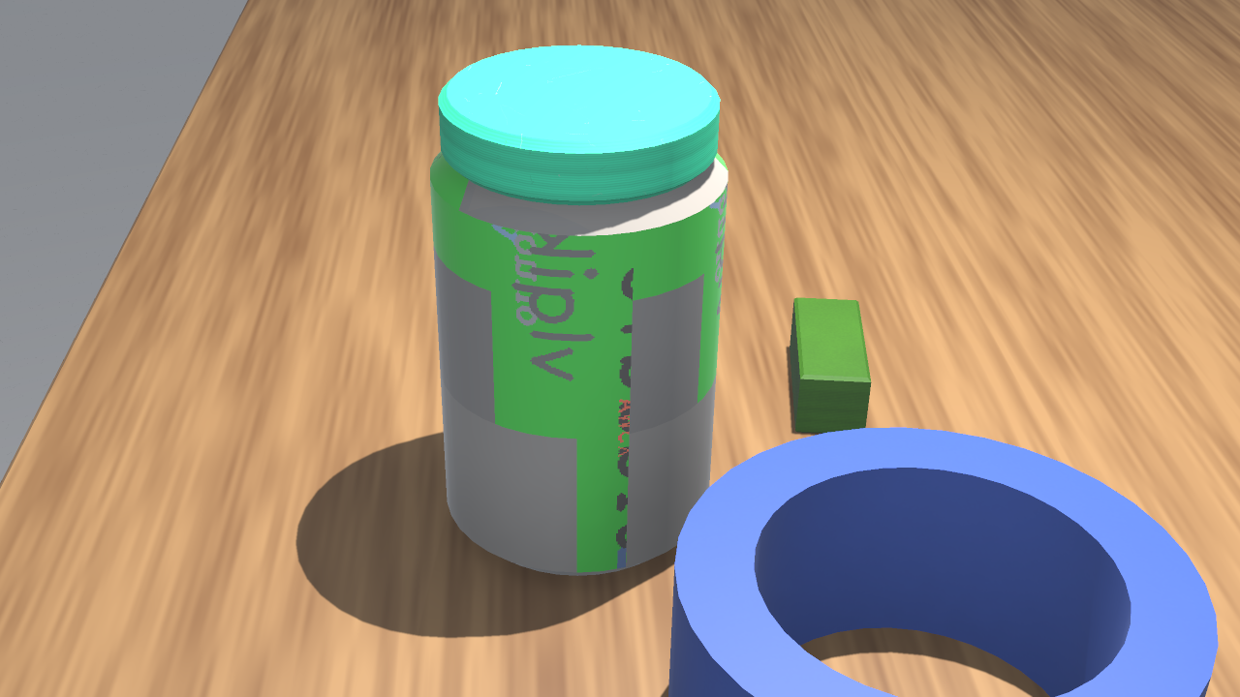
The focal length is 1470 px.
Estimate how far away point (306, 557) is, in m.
0.378
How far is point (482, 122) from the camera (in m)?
0.320
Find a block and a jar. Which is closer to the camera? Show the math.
Block: pixel (828, 366), depth ≈ 42.5 cm
Jar: pixel (577, 302), depth ≈ 32.6 cm
Comparison: 32.6 < 42.5
Closer to the camera: jar
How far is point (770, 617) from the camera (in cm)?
29.0
